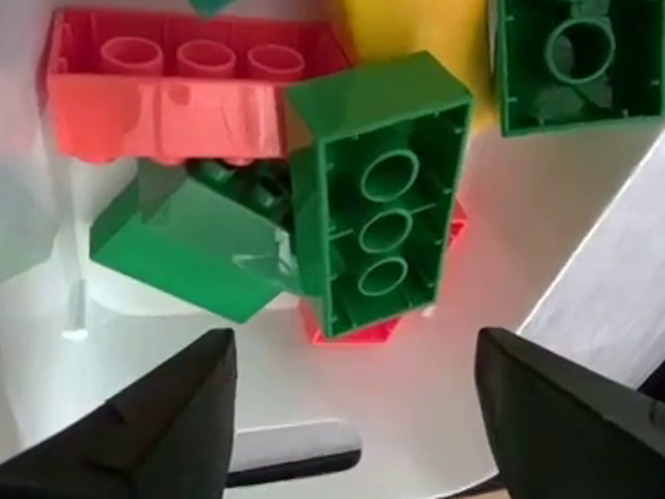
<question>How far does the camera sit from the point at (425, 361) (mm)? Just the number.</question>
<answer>221</answer>
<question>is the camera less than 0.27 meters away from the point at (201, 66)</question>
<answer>Yep</answer>
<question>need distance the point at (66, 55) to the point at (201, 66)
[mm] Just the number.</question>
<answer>29</answer>
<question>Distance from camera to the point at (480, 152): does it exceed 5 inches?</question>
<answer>Yep</answer>
